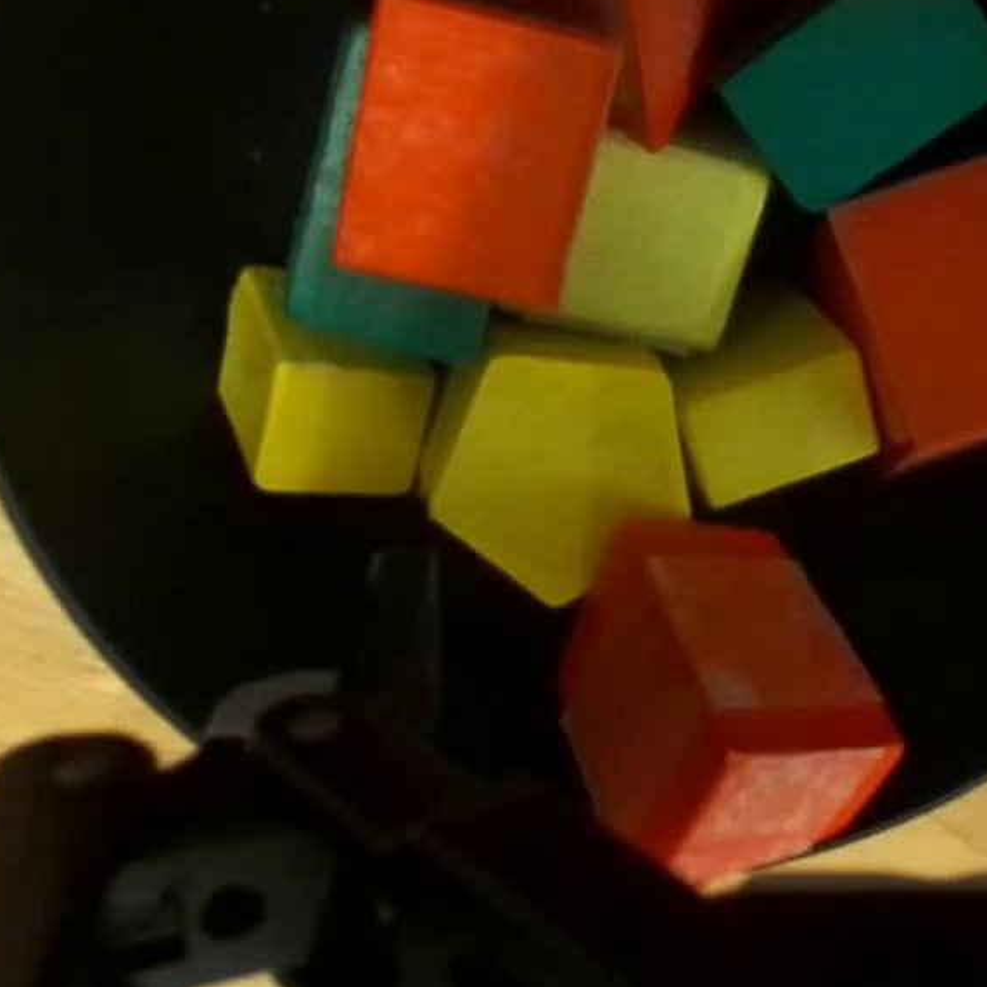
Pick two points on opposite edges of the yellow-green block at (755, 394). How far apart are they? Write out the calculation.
Physical size ≈ 2.8 cm
Edge pixels: (679, 420), (860, 360)
Apparent size = √((860 - 679)² + (420 - 360)²) = 191 px
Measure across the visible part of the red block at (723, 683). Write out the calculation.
Physical size ≈ 4.3 cm
Edge pixels: (580, 762), (835, 623)
Apparent size = √((835 - 580)² + (762 - 623)²) = 290 px
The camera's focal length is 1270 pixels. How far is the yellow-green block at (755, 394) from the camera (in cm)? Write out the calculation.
Depth = focal length · physical size / apparent size = 1270 · 2.8 / 191 = 18.6 cm
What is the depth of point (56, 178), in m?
0.15
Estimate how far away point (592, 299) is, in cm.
17.6
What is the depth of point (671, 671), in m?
0.17
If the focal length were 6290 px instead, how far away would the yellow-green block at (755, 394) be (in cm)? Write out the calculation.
Depth = focal length · physical size / apparent size = 6290 · 2.8 / 191 = 92.2 cm
